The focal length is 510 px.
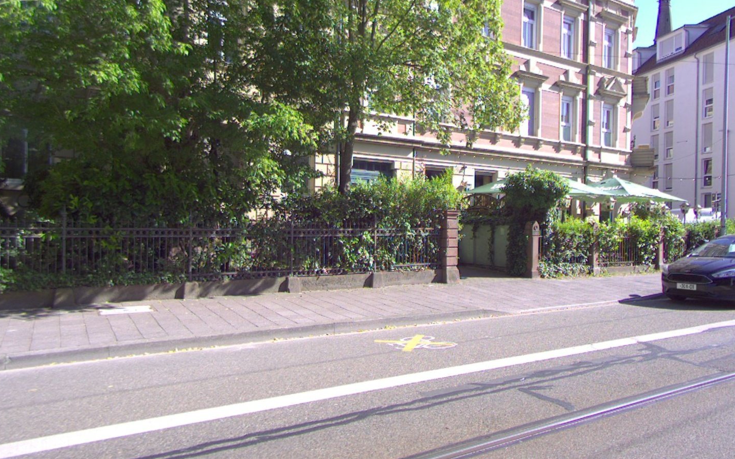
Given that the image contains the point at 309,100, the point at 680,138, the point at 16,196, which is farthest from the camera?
the point at 680,138

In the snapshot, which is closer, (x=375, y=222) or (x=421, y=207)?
(x=375, y=222)

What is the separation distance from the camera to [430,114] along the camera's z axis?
36.9ft

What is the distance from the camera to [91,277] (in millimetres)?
8137

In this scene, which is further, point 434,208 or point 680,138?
point 680,138

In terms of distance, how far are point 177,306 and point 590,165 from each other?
71.7 ft

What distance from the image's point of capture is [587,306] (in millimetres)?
9878

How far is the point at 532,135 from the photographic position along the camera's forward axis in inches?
882

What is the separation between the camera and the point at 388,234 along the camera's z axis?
44.7ft

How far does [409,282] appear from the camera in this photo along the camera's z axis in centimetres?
1124

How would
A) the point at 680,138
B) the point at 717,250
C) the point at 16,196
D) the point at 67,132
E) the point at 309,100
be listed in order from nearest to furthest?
the point at 67,132, the point at 309,100, the point at 717,250, the point at 16,196, the point at 680,138

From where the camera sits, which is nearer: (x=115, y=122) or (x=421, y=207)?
(x=115, y=122)

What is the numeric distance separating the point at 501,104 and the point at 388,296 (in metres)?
4.29

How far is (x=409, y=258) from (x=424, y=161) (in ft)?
26.2

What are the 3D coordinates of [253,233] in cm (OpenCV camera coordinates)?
(-217, 6, 959)

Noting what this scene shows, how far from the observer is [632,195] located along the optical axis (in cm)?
2281

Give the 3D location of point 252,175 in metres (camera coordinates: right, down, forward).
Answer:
(-2.17, -0.97, 9.44)

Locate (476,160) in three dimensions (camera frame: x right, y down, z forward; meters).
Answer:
(4.41, -2.68, 20.62)

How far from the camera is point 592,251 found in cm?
1502

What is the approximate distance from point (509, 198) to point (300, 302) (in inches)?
287

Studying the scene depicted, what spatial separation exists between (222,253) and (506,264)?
7.96 m

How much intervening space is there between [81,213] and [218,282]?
253 cm

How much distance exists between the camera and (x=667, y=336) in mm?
7131
